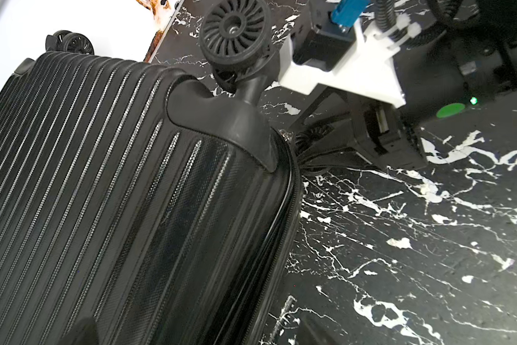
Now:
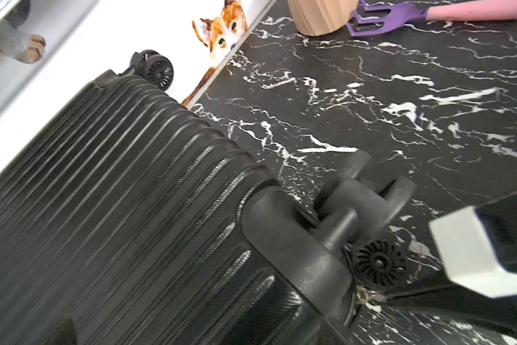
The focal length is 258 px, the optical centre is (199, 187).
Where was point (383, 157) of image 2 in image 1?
hidden
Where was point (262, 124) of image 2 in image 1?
hidden
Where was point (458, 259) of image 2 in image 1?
moved
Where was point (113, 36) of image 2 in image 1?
[45, 12]
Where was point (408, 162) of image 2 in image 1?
hidden
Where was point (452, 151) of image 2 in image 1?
hidden
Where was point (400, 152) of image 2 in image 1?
hidden
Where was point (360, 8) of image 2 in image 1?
out of view
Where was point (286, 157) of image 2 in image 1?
hidden
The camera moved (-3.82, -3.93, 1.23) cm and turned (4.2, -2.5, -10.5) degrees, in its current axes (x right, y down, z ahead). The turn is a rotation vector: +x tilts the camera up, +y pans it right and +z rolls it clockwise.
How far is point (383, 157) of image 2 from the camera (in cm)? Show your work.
In image 1: hidden, so can't triangulate
Estimated depth: about 35.0 cm
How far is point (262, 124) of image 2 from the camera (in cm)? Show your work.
In image 1: hidden, so can't triangulate
Estimated depth: about 46.5 cm
